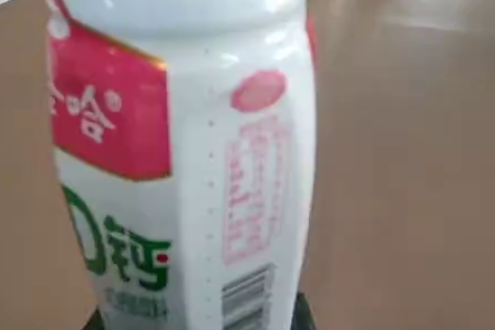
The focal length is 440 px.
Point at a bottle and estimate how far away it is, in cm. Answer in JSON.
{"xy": [181, 95], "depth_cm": 6.9}
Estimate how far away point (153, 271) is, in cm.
8.8
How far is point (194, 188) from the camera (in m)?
0.077
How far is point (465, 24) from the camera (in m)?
0.509
